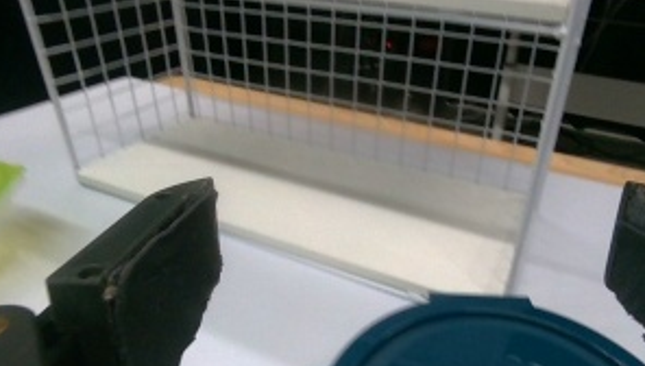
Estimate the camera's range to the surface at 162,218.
3.0 inches.
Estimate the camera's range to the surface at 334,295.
12.9 inches.
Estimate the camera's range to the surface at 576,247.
14.4 inches.
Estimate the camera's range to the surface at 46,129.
22.8 inches.
